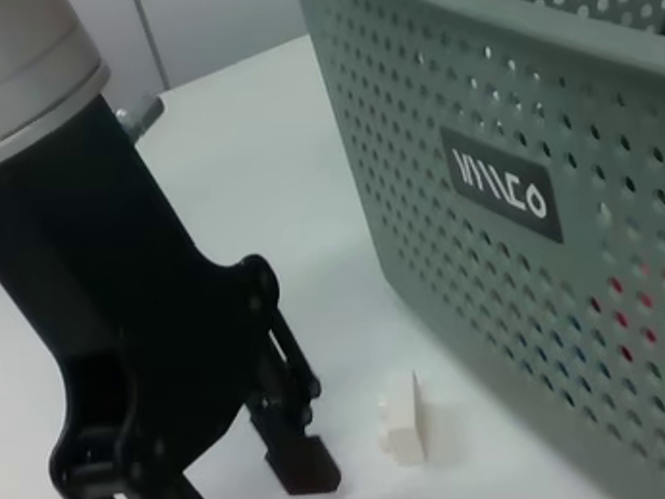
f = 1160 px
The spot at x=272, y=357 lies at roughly 35.0 cm from the camera.
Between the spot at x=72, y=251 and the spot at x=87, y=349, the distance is 2.9 cm.
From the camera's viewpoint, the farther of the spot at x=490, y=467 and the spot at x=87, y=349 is the spot at x=490, y=467.
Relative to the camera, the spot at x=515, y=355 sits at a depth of 34.7 cm.
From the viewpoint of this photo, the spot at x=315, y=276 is 50.0 cm away.
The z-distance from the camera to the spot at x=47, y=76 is 26.0 cm.
